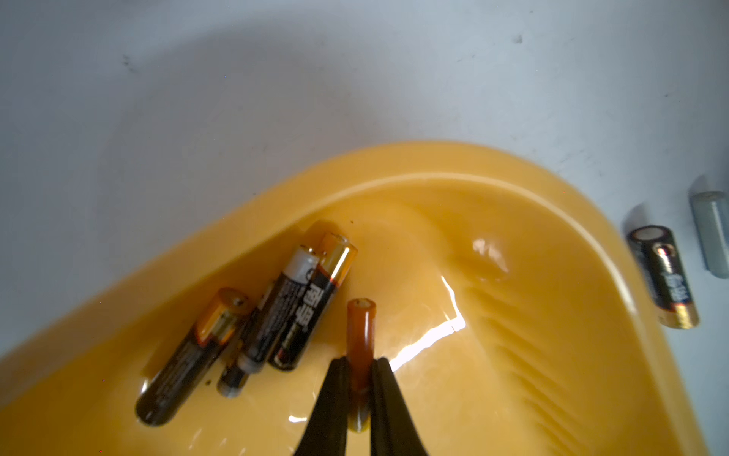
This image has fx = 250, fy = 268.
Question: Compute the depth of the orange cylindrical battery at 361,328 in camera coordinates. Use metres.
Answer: 0.088

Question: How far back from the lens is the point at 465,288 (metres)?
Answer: 0.111

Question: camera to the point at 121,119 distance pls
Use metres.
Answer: 0.089

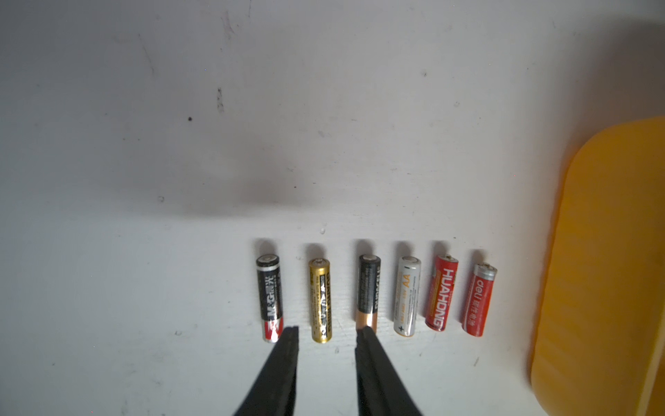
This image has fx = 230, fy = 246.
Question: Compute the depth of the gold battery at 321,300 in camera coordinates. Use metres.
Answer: 0.140

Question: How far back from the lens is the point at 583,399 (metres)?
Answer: 0.154

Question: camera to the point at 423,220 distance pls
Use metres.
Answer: 0.158

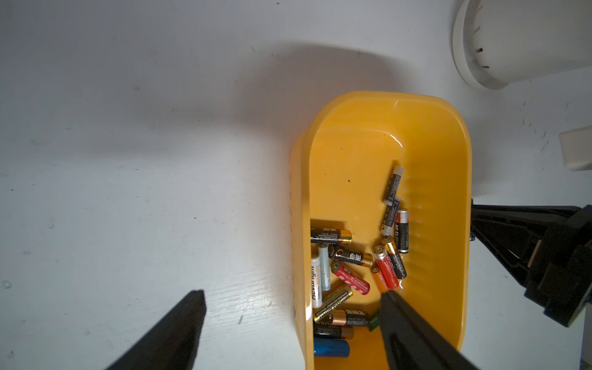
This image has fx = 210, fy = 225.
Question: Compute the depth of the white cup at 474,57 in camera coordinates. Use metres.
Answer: 0.240

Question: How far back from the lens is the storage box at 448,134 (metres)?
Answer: 0.189

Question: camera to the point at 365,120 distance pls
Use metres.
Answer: 0.205

